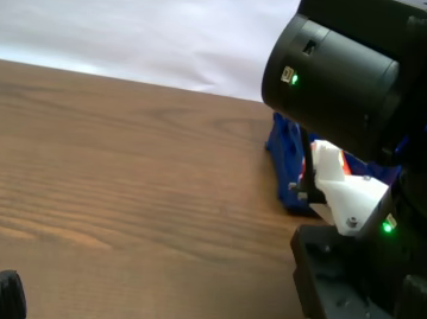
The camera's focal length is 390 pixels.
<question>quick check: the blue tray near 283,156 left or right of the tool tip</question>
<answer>Pretty sure it's right.</answer>
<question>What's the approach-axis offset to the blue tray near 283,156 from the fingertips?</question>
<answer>Looks like 31.2 centimeters.</answer>
